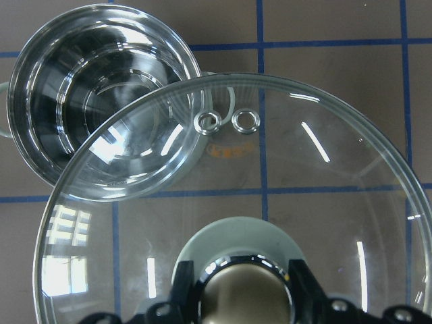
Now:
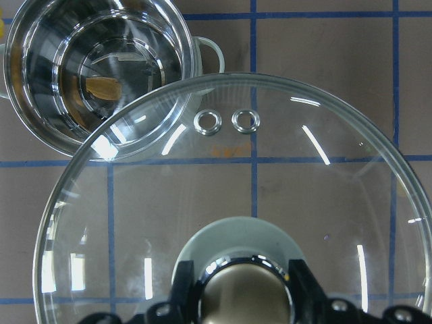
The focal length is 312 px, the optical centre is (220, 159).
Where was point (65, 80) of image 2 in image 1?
[69, 118]
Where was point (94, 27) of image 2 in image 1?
[98, 61]
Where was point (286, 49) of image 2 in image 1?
[294, 78]
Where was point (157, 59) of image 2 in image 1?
hidden
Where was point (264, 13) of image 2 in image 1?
[271, 42]
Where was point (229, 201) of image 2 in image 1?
hidden
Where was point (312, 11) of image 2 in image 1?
[320, 39]
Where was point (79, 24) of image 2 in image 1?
[83, 59]
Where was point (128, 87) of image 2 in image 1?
hidden
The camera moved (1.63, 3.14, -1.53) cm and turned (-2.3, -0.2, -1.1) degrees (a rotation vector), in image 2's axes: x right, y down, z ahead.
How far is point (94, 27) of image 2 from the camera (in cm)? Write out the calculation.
In image 1: (98, 61)
Lens distortion: small
Corrected for the turn = (98, 61) rotated by (2.3, 0.2, 1.1) degrees = (100, 45)
Disparity in y = 45 - 27 = 18 px
Pixels from centre = 45 - 159 = -114 px
Depth = (focal length × move down - pixels from centre × move ahead) / disparity = (312 × 3.14 - (-114) × (-1.53)) / 18 = (979.68 - 174.42) / 18 = 805.26 / 18 = 44.7 cm
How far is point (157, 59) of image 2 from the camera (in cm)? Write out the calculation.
In image 1: hidden, so can't triangulate
Estimated depth ≈ 46.6 cm
